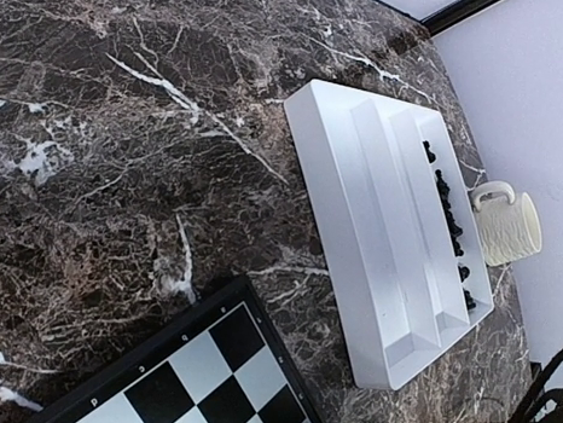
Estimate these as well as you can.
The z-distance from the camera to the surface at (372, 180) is 417 mm.
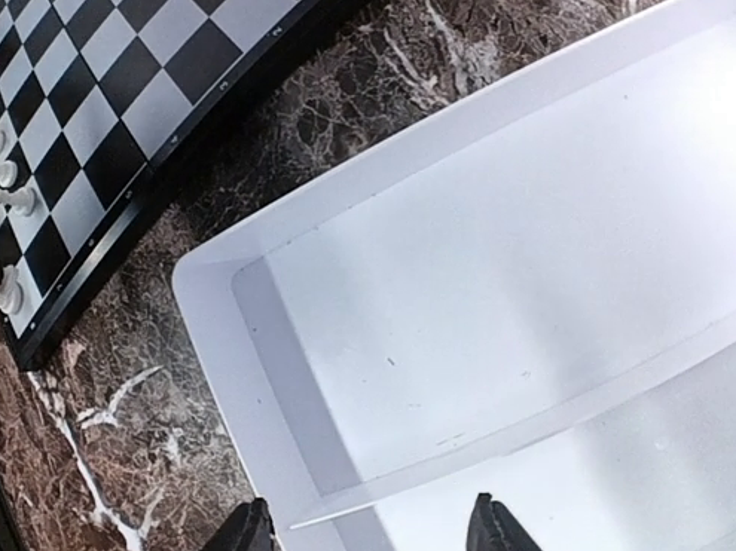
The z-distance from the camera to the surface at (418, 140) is 168 mm.
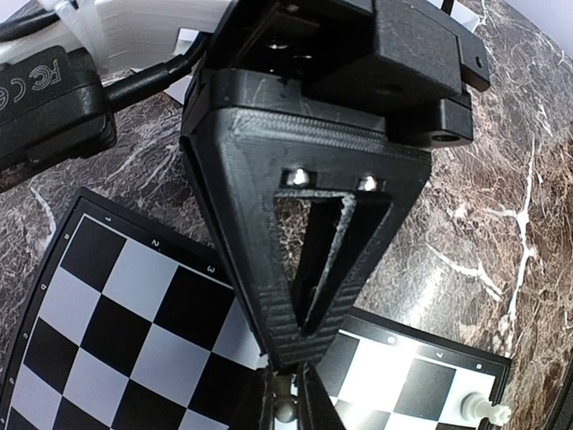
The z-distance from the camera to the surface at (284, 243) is 168 mm.
